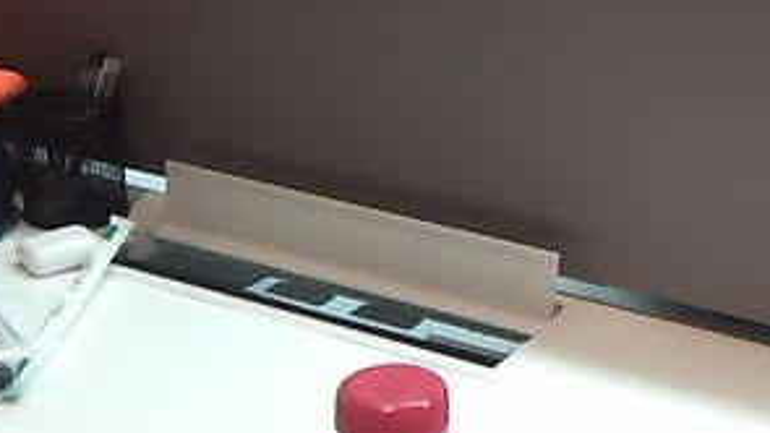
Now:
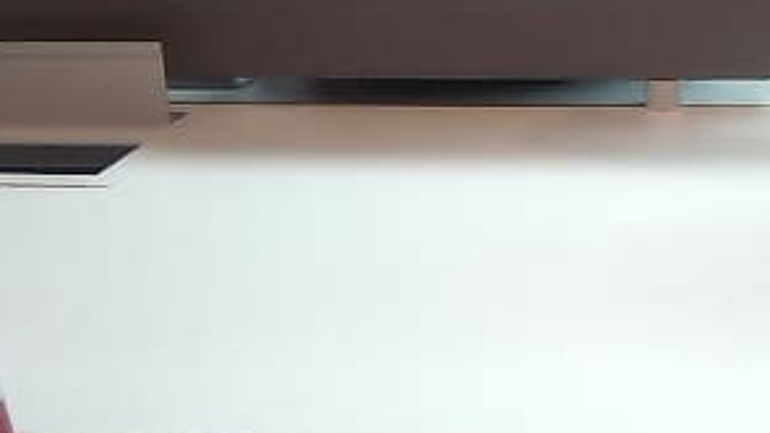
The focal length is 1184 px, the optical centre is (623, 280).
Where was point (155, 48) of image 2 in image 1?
[554, 257]
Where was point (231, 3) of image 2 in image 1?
[624, 230]
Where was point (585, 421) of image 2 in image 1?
out of view
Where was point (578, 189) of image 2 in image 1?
out of view
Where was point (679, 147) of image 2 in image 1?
out of view
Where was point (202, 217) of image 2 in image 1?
out of view
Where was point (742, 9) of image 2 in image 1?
out of view
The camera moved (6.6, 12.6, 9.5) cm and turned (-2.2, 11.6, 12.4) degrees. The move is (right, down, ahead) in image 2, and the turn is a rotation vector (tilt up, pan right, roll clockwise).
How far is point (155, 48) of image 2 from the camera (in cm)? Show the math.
Same point in image 1: (554, 257)
Lens distortion: small
Corrected for the turn = (554, 257) rotated by (2.2, -11.6, -12.4) degrees = (300, 253)
Shift in y = 253 − 48 = 205 px
Pixels from centre = 253 − 280 = -27 px
Depth = (focal length × move down − pixels from centre × move ahead) ÷ shift = (1184 × 12.6 − (-27) × 9.5) ÷ 205 = (14918.4 − (-256.5)) ÷ 205 = 15174.9 ÷ 205 = 74.0 cm
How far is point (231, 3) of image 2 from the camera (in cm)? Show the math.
Same point in image 1: (624, 230)
Lens distortion: small
Corrected for the turn = (624, 230) rotated by (2.2, -11.6, -12.4) degrees = (366, 210)
Shift in y = 210 − 3 = 207 px
Pixels from centre = 210 − 280 = -70 px
Depth = (focal length × move down − pixels from centre × move ahead) ÷ shift = (1184 × 12.6 − (-70) × 9.5) ÷ 207 = (14918.4 − (-665)) ÷ 207 = 15583.4 ÷ 207 = 75.3 cm
